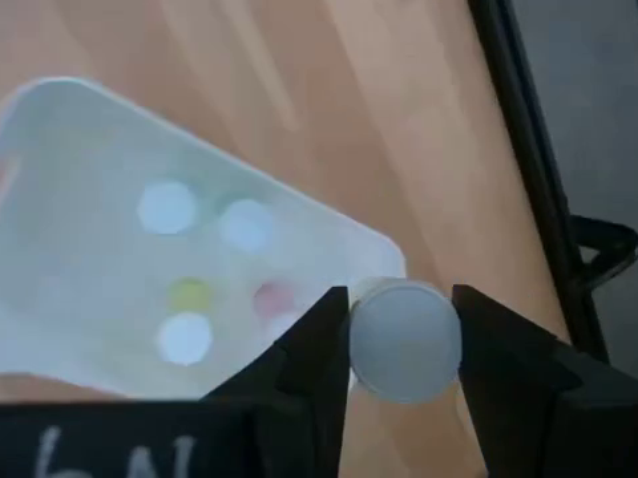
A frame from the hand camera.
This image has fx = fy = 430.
[request] Do you know how wide the round pale-capped bottle is (centimeters)? Digits only.
[reply] 2.4
[request] What's the z-distance of the smooth white bin from the camera (centimeters)? Digits only.
[reply] 24.0
[request] Quick one: depth of the round pale-capped bottle (centimeters)? Digits only.
[reply] 9.1
